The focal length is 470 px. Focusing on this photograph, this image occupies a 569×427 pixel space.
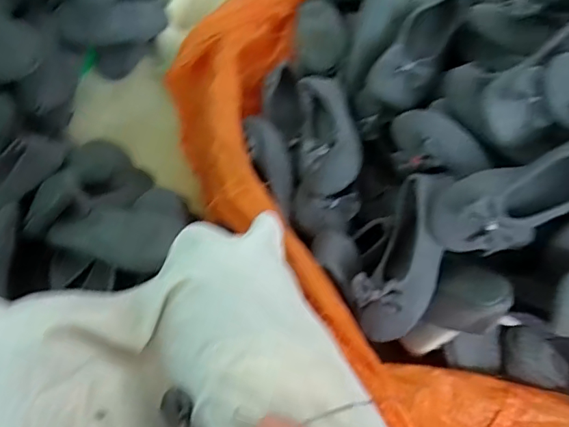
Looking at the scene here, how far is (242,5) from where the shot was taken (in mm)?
1025

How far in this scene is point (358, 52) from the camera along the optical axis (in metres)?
0.808

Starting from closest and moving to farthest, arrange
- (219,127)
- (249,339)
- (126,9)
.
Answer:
1. (249,339)
2. (219,127)
3. (126,9)

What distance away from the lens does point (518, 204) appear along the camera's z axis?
59.5 cm

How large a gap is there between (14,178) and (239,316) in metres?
0.554

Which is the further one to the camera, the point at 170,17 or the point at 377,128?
the point at 170,17

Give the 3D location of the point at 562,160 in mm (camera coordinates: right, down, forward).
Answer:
(327, -62, 578)

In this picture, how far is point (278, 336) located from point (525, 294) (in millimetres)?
459

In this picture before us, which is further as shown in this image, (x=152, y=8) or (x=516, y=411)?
(x=152, y=8)

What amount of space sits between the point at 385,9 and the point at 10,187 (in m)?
0.684

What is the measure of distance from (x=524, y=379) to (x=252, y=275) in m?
0.451

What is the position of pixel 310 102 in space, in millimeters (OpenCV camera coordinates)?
(45, -190, 820)

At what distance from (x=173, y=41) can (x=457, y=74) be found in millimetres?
636

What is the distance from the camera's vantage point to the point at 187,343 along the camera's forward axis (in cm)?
43.2

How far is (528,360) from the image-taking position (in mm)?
648

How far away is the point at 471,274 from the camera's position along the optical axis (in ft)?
2.053

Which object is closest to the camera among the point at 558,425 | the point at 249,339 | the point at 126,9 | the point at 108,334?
the point at 249,339

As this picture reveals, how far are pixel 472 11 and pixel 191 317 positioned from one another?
0.636 metres

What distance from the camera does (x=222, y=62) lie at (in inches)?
35.26

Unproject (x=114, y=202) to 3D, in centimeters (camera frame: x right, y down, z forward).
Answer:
(-28.7, -1.9, 78.6)

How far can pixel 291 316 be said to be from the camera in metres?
0.415

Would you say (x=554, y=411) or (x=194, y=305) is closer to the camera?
(x=194, y=305)

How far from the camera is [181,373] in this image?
44.7cm
